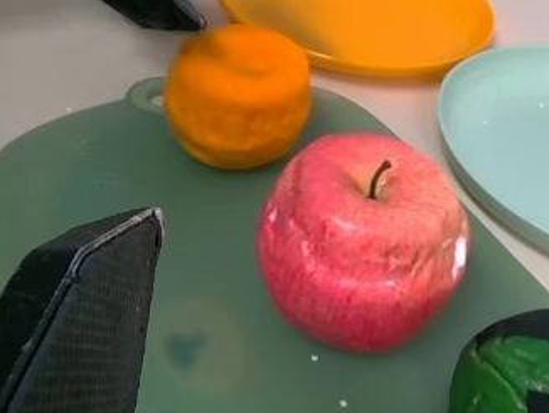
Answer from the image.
Assuming the lens faces north, is the orange at pixel (236, 95) west or east of the green fruit at pixel (546, 412)?

West.

Sweeping your eyes across the image from right to left, which do you reach first, the green fruit at pixel (546, 412) or the orange at pixel (236, 95)?

The green fruit.

Trimming the image upward from its lower edge, which of the orange at pixel (236, 95) or the green fruit at pixel (546, 412) is the last to be trimmed off?

The orange.

Suppose the picture is drawn on a screen starting at its top row. Which shows up first, the orange at pixel (236, 95) or the green fruit at pixel (546, 412)?

The orange.

